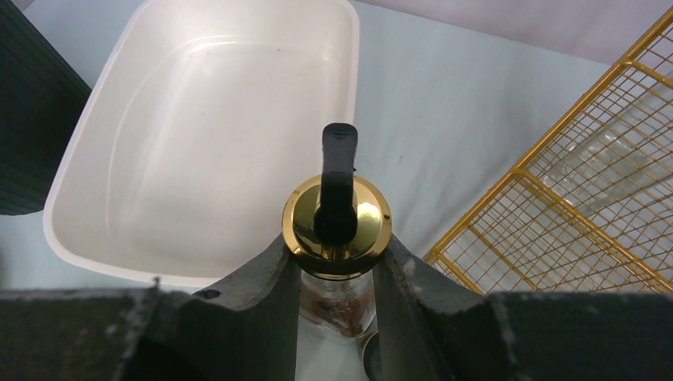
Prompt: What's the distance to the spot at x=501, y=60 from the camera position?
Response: 18.2 in.

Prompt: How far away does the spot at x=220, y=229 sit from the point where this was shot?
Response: 14.9 in.

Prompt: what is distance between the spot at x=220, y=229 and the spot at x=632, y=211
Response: 17.6 in.

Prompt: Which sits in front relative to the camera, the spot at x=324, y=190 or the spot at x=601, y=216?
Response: The spot at x=324, y=190.

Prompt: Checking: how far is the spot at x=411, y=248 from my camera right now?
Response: 14.4 in.

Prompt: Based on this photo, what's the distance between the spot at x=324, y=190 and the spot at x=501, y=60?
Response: 18.5 in.

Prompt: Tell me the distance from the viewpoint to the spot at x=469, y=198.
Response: 15.2 in.

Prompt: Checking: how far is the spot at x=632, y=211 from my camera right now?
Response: 14.2 in.

